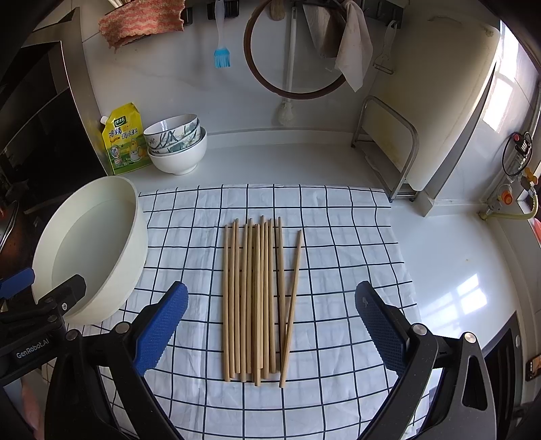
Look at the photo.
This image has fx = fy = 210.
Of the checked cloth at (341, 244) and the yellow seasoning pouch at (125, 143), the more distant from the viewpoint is the yellow seasoning pouch.
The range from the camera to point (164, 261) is 297 millimeters.
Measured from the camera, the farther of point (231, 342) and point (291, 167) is point (291, 167).
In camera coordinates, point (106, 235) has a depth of 292 millimeters.
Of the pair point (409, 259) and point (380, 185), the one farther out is point (380, 185).
